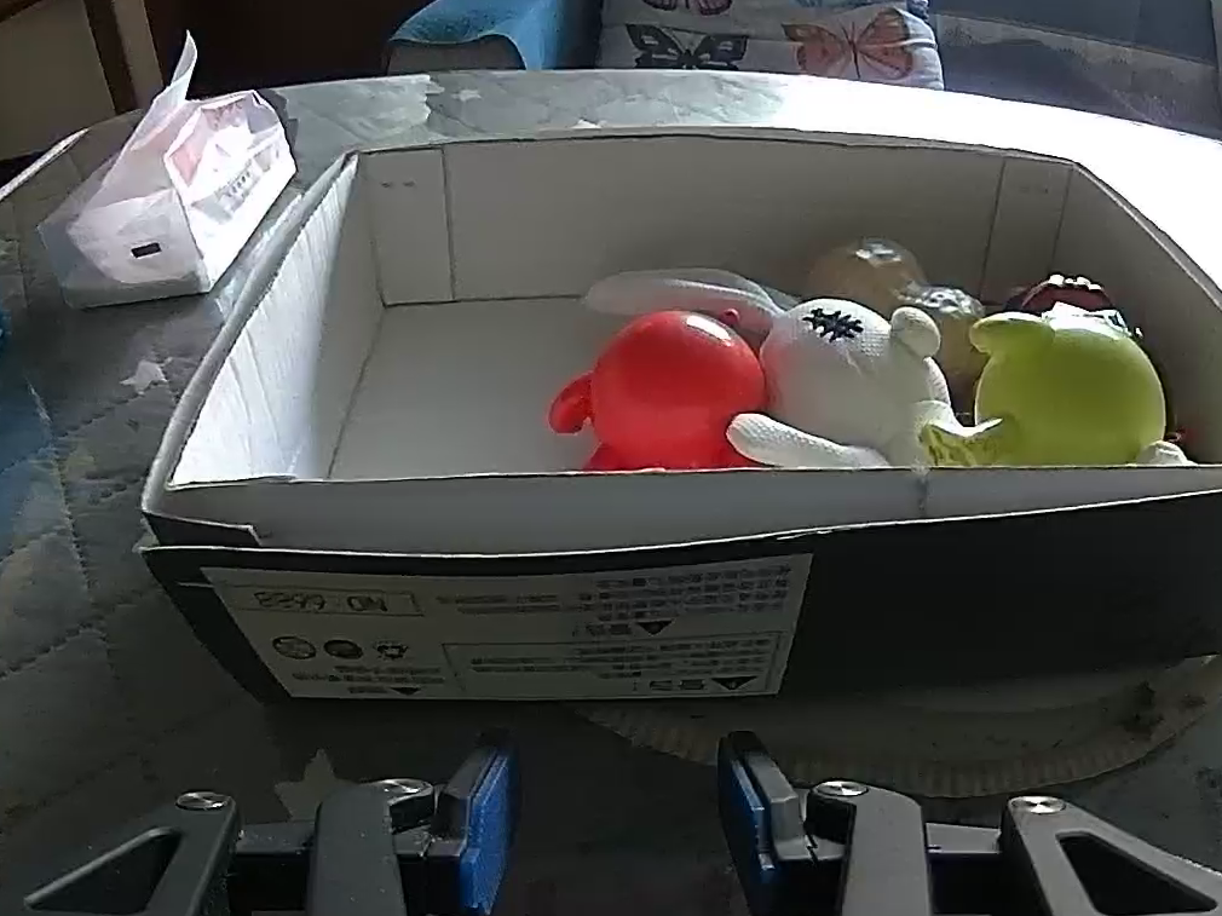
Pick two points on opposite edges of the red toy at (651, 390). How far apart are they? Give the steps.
Physical size ≈ 5.8 cm
Edge pixels: (561, 390), (766, 390)
Apparent size = 766 − 561 = 205 px
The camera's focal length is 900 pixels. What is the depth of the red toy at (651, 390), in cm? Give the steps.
Distance from the camera = focal length × physical size ÷ apparent size = 900 × 5.8 ÷ 205 = 25.5 cm
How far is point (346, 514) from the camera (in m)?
0.163
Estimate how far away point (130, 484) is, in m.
0.281
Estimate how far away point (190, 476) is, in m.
0.178
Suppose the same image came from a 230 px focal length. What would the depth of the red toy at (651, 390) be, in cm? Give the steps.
Distance from the camera = focal length × physical size ÷ apparent size = 230 × 5.8 ÷ 205 = 6.5 cm
